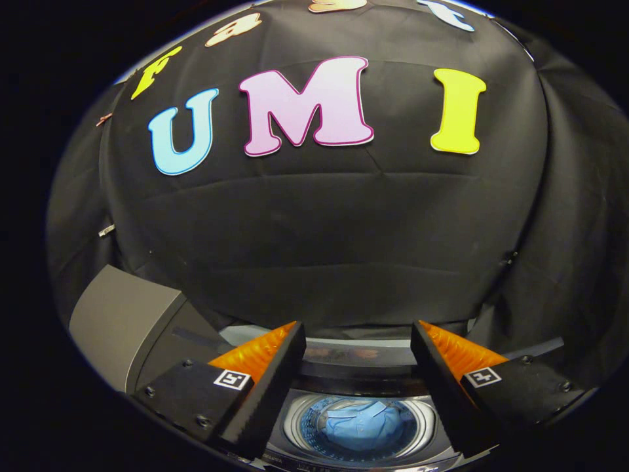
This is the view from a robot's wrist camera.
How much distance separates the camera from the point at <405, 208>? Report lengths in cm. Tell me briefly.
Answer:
In this image, the depth of the point at <405, 208> is roughly 57.9cm.
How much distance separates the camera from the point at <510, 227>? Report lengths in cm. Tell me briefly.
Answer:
In this image, the depth of the point at <510, 227> is roughly 52.2cm.
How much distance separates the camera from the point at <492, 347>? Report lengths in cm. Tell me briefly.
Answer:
In this image, the depth of the point at <492, 347> is roughly 60.4cm.
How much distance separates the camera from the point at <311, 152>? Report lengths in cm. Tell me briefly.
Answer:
In this image, the depth of the point at <311, 152> is roughly 53.9cm.
